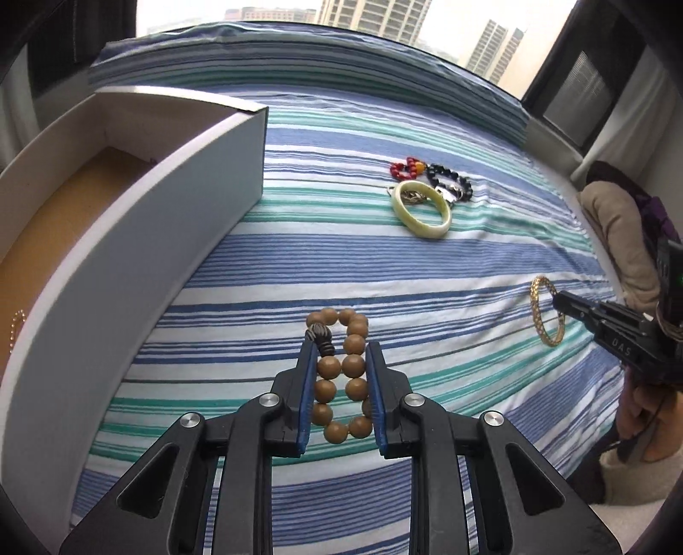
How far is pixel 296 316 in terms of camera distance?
187mm

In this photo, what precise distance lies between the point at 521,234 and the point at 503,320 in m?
0.176

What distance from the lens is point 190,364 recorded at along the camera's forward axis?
150 mm

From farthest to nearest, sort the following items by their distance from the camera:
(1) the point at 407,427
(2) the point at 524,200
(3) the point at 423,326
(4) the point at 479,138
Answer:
1. (4) the point at 479,138
2. (2) the point at 524,200
3. (3) the point at 423,326
4. (1) the point at 407,427

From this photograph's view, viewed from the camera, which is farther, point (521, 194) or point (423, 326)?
point (521, 194)

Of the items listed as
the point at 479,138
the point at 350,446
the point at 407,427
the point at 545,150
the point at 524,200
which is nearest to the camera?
the point at 407,427

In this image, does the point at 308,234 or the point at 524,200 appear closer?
the point at 308,234

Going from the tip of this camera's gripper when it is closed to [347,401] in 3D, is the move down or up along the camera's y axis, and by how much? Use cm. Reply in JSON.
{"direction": "down", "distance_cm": 4.5}

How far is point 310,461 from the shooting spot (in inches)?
5.44

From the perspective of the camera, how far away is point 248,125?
0.152 metres

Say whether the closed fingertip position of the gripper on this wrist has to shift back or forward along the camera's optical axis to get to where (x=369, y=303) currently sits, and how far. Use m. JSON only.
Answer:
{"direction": "forward", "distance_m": 0.075}

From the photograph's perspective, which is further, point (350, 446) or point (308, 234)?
point (308, 234)

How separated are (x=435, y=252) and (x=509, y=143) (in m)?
0.650

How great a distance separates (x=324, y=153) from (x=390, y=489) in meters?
0.343

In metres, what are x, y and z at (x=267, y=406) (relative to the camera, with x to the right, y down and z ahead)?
(-0.022, 0.038, 0.073)

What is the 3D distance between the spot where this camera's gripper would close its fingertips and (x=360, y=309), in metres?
0.074

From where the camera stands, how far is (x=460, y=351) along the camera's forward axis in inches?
7.99

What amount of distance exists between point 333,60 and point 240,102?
0.409 meters

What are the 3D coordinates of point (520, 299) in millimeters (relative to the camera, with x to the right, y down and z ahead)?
(209, 20, 251)

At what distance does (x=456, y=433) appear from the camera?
64 millimetres

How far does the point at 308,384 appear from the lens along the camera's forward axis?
0.088m

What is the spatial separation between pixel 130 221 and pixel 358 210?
0.205 metres

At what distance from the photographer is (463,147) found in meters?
0.422

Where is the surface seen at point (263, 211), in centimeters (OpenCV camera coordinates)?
(-7.0, -6.5, 22.9)

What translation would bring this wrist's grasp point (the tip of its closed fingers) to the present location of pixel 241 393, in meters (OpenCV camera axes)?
(-0.062, 0.037, 0.020)

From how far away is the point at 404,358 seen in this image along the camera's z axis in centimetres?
18.9

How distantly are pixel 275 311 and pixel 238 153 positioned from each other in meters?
0.118
